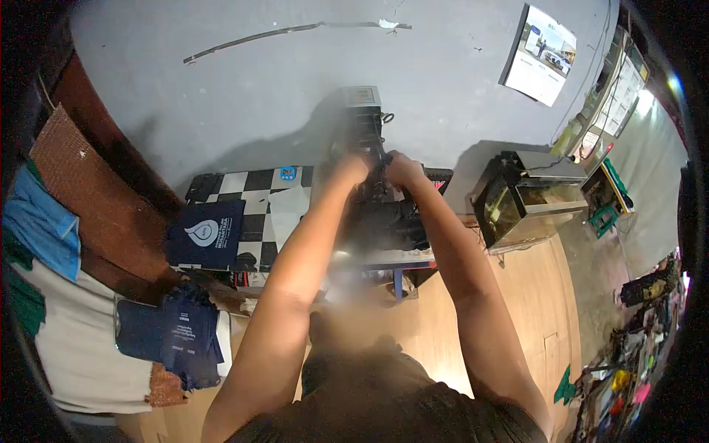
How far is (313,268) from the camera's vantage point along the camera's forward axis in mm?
358

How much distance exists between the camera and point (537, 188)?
98.2 centimetres

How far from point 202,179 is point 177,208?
208mm

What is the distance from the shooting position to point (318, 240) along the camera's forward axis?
1.218 feet

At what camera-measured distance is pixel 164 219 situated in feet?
2.918

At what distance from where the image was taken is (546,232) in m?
1.196

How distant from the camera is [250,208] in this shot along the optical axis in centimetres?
91.5

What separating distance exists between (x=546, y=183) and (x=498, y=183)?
13.14 inches

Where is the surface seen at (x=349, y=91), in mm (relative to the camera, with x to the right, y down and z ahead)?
(-4, -451, 707)

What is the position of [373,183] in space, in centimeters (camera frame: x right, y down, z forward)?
(6.3, -9.9, 61.8)

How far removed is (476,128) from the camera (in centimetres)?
93.4

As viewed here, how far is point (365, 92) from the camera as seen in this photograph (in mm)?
719

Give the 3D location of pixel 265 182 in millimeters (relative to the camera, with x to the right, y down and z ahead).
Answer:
(-393, -172, 981)

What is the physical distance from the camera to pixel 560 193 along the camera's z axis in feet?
3.110

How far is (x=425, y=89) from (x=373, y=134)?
0.349 metres
